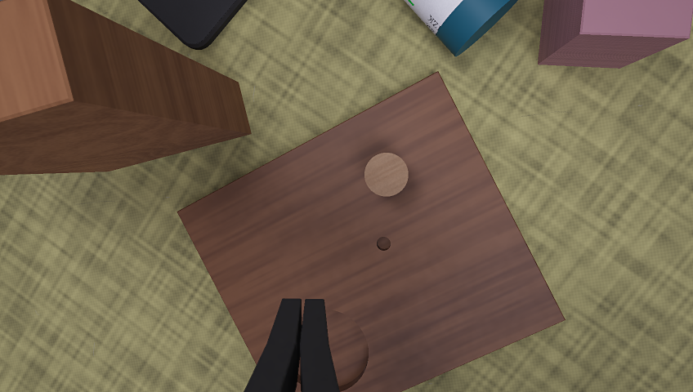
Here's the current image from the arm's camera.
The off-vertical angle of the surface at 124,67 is 0°.
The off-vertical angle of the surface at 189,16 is 90°.
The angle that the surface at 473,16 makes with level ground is 24°.
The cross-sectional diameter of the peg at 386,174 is 2.2 cm.
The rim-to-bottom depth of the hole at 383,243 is 0.5 cm.
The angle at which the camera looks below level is 82°.
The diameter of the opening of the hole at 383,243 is 0.8 cm.
